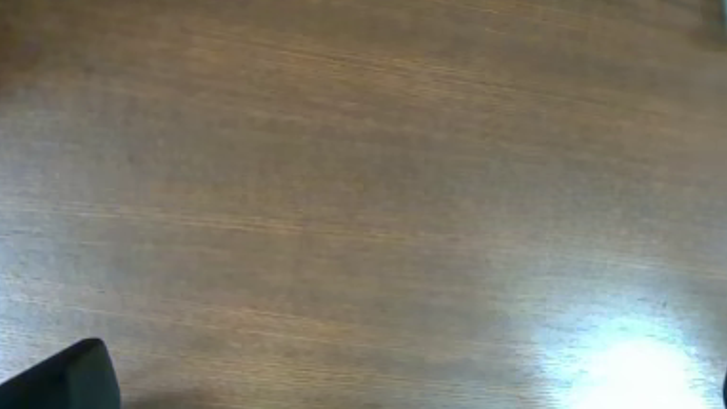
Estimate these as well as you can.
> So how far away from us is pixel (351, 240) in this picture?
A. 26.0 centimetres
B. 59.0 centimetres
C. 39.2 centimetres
C
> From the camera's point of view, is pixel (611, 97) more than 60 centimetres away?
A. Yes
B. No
B
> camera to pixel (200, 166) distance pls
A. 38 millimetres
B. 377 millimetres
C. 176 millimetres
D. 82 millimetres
B
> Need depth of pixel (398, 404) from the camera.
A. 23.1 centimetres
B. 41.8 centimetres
B
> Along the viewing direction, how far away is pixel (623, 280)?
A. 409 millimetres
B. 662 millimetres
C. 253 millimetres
A
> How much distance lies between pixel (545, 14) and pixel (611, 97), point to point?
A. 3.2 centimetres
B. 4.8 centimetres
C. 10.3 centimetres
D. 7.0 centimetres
D
